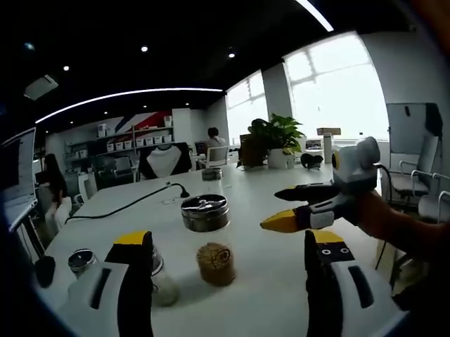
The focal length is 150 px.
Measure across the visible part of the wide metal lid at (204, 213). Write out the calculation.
Actual size ≈ 4.9 cm
Endpoints: (181, 213), (228, 213)
Size in the image = 228 - 181 = 47 px
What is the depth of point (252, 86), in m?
3.21
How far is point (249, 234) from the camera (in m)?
0.28
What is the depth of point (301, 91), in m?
2.19
